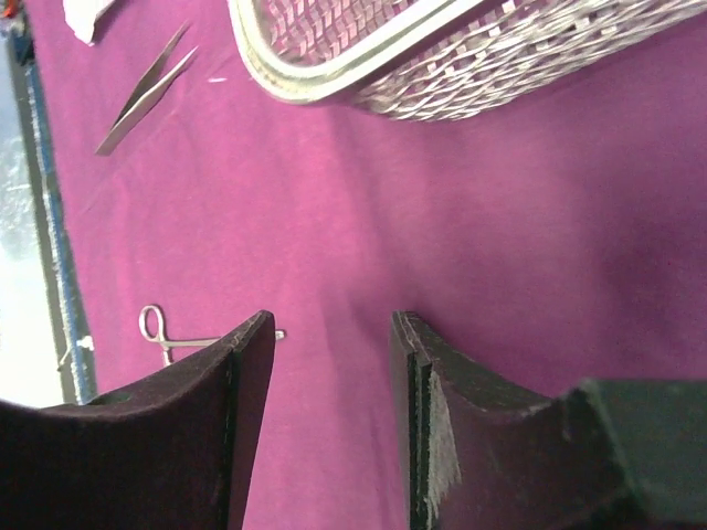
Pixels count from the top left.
From the tips of the fingers, how far is it to the cloth at pixel column 538, row 225?
approximately 7.2 centimetres
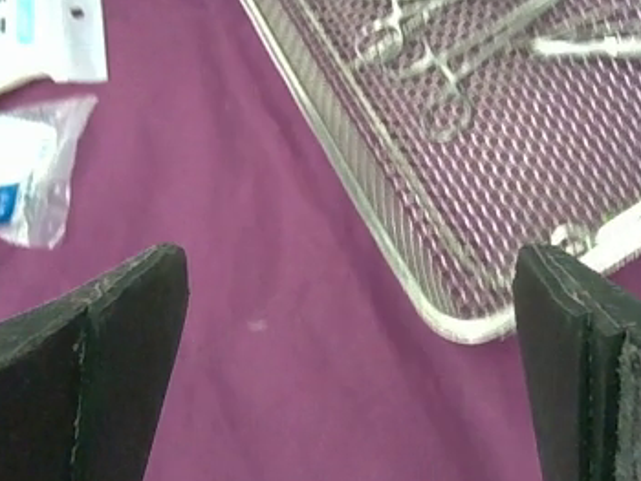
From the tips of the fingers, how far is it to the cloth at pixel column 343, row 459?
approximately 24.1 centimetres
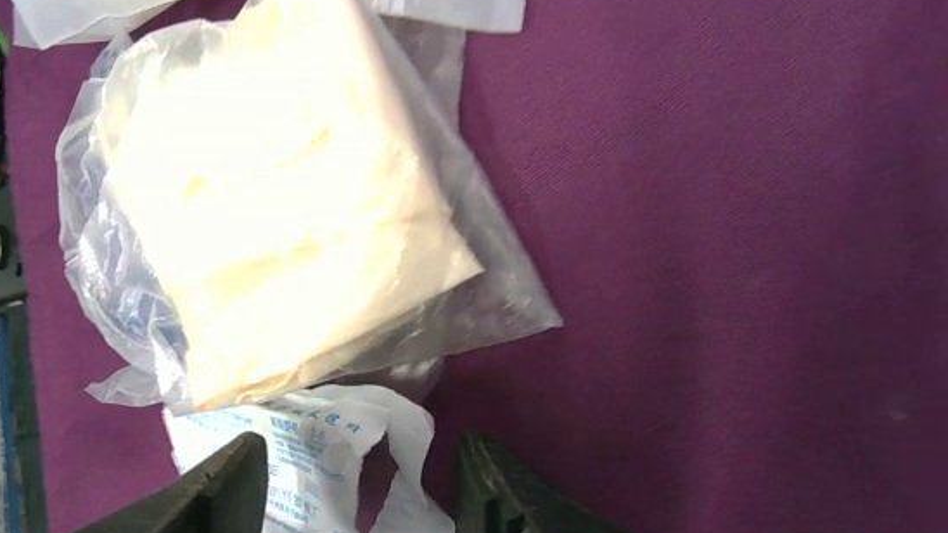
From the tips of the fingers, how far is it to the cloth at pixel column 708, row 132?
approximately 9.2 centimetres
